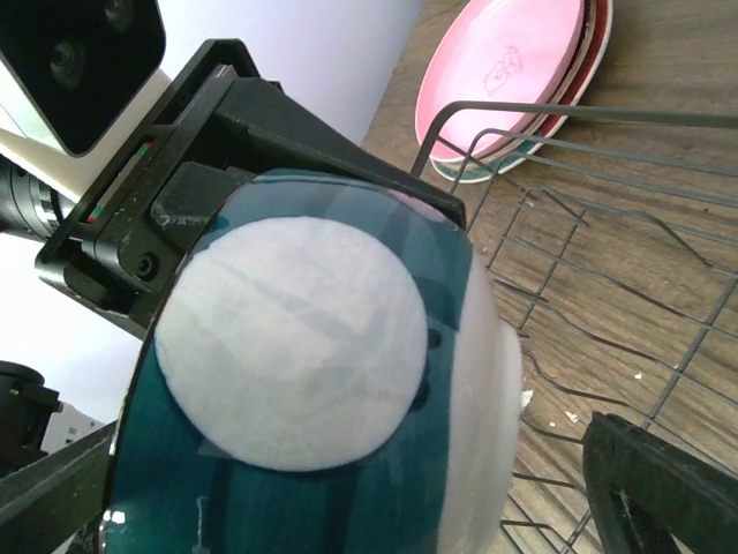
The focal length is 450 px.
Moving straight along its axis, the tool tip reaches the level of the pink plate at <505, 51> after 42.0 cm.
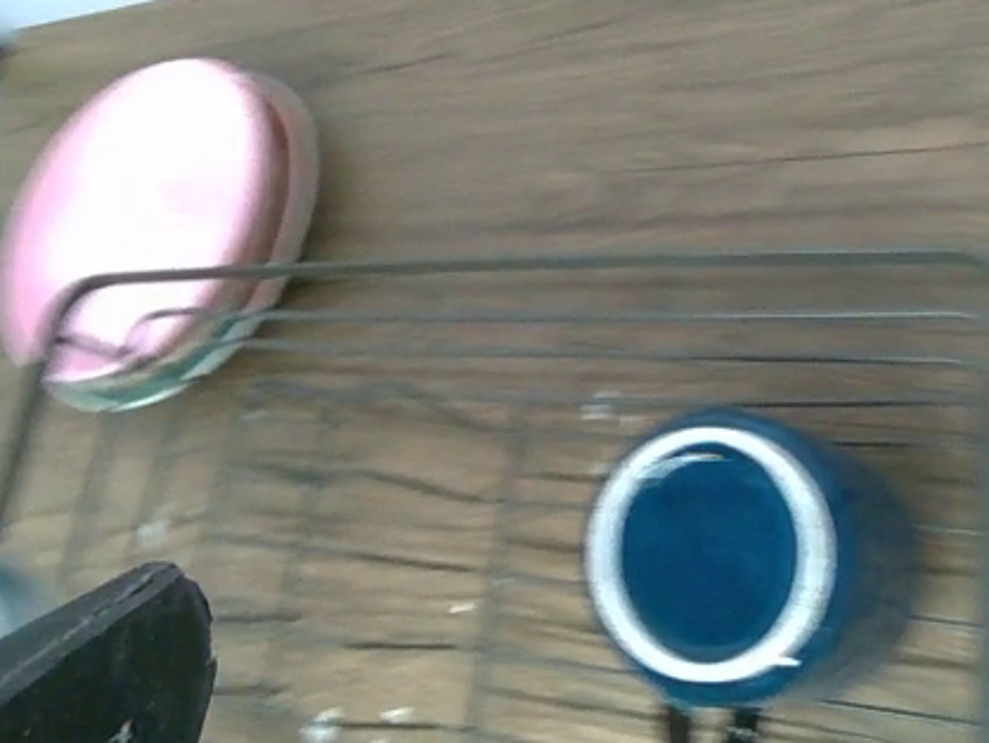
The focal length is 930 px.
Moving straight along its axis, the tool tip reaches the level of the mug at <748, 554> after 12.9 cm.
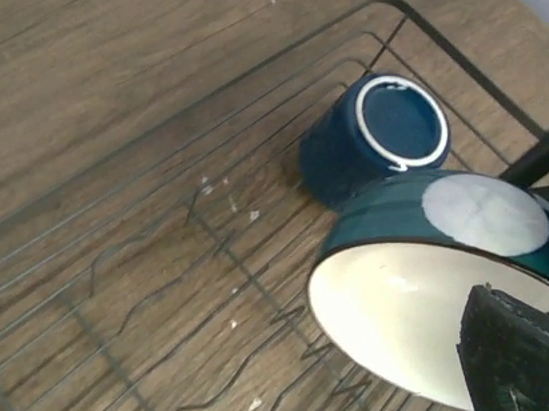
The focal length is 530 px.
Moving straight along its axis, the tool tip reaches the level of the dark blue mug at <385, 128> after 25.6 cm.
